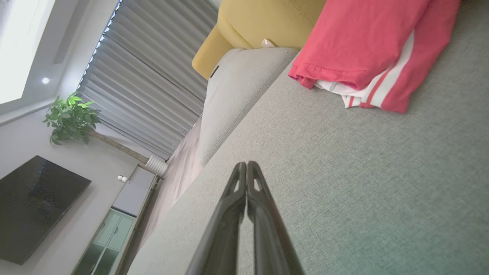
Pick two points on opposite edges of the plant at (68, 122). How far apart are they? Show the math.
Actual size ≈ 81.1 cm
Edge pixels: (57, 144), (82, 100)
Size in the image = √((82 − 57)² + (144 − 100)²) = 51 px
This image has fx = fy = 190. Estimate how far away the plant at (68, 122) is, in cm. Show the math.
Distance = focal length × actual size ÷ size in the image = 190 × 81.1 ÷ 51 = 302.1 cm
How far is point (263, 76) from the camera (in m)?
0.638
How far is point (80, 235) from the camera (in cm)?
205.3
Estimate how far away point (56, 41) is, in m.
2.665
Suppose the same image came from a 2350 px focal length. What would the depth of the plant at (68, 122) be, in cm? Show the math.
Distance = focal length × actual size ÷ size in the image = 2350 × 81.1 ÷ 51 = 3737.0 cm
